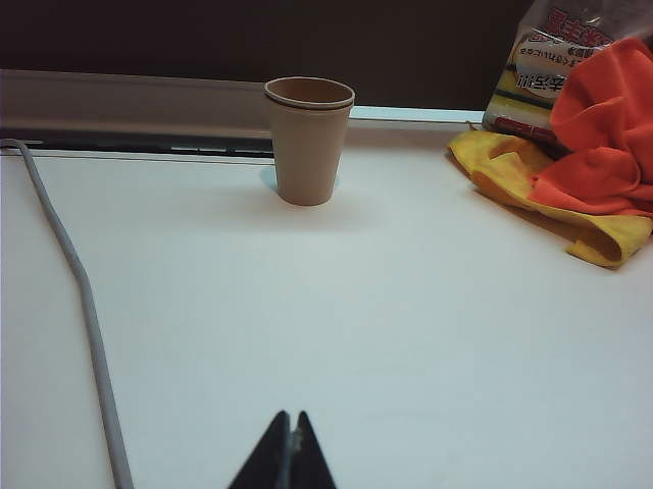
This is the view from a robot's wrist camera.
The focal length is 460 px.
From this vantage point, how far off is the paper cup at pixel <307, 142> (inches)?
Approx. 15.4 inches
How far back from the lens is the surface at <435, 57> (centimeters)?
Approx. 58.5 centimeters
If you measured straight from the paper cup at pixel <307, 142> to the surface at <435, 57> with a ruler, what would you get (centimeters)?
Approx. 28.7 centimeters
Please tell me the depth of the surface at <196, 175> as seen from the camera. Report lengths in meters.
Approx. 0.462 meters
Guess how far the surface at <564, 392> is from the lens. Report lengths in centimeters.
Approx. 27.2 centimeters
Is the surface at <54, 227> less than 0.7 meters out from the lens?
Yes
